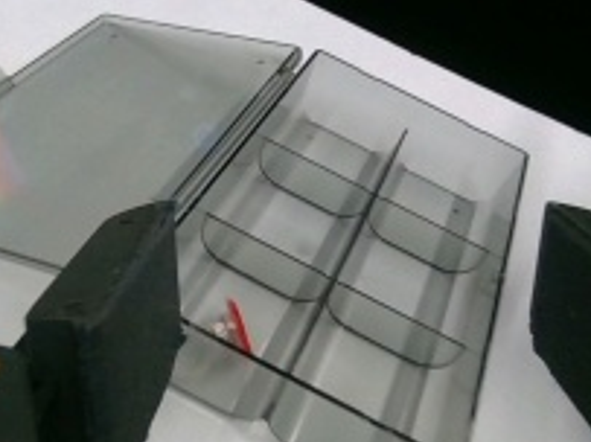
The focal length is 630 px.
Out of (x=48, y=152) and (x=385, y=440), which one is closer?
(x=385, y=440)

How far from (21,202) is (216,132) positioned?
10.2cm

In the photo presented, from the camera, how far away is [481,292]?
0.890 ft

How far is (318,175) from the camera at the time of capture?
0.302 meters

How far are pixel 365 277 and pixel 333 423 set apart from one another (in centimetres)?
9.7

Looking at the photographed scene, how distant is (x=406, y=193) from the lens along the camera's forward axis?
0.341 m

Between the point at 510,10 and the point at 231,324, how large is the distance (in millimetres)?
479

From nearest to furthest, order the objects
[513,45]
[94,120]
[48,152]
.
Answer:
[48,152]
[94,120]
[513,45]

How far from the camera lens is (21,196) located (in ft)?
0.885

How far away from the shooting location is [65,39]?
34.3 centimetres

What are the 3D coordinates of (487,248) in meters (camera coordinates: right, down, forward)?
(0.092, 0.013, 0.302)

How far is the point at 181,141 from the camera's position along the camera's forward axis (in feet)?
1.038

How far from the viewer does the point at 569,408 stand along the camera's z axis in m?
0.281

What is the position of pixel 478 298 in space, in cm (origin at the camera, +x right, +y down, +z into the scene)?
(7.8, 3.3, 27.0)

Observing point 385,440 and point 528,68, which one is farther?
point 528,68

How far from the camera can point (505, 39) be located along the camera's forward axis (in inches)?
24.33

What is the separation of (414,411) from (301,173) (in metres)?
0.120

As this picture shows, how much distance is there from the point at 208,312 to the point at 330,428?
0.246ft

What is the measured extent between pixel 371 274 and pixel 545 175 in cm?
15.9

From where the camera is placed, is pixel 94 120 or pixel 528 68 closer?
pixel 94 120

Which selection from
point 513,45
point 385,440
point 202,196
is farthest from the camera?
point 513,45

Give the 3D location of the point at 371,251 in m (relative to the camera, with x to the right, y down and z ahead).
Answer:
(0.036, 0.014, 0.304)

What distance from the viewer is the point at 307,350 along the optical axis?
0.262 metres
